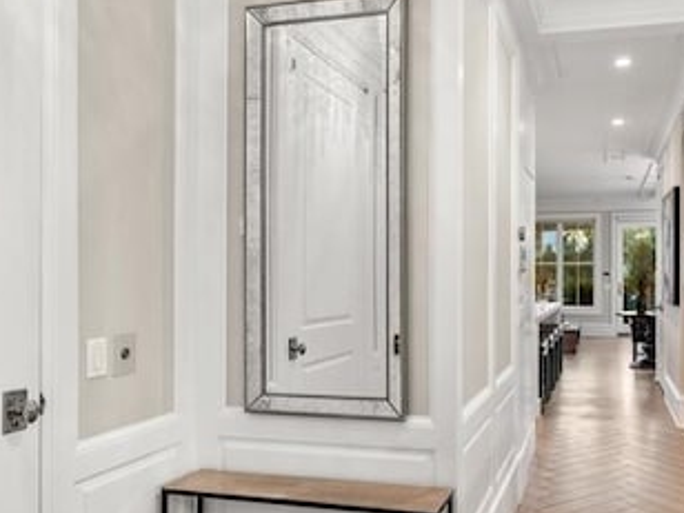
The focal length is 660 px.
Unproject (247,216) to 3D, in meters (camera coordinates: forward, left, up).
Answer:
(2.33, 0.29, 0.13)

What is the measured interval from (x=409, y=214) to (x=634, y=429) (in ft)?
11.7

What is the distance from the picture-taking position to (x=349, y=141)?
2249mm

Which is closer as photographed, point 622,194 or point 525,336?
point 525,336

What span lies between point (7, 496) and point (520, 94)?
2925 millimetres

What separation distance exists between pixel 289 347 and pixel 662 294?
17.3 feet

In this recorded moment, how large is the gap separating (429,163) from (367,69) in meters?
0.37

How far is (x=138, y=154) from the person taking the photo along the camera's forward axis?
222cm

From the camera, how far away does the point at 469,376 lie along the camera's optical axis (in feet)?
7.53

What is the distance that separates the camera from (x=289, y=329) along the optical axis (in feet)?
7.53

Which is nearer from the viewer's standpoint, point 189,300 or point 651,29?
point 189,300

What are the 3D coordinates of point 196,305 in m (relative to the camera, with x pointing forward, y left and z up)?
(2.40, 0.47, -0.17)

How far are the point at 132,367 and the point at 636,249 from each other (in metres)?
10.5

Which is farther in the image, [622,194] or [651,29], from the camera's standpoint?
[622,194]

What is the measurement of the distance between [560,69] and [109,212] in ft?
9.99

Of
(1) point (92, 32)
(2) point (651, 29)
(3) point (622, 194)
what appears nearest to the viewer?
(1) point (92, 32)

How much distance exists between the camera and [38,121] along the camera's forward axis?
1892 millimetres

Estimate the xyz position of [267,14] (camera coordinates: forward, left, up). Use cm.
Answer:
(233, 23, 81)

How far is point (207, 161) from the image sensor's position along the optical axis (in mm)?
2398

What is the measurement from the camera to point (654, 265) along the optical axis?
10369 mm

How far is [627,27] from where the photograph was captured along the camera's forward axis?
3048 mm

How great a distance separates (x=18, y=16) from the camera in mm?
1841

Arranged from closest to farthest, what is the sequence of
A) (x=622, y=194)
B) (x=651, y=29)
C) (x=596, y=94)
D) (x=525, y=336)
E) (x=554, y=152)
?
(x=651, y=29) < (x=525, y=336) < (x=596, y=94) < (x=554, y=152) < (x=622, y=194)
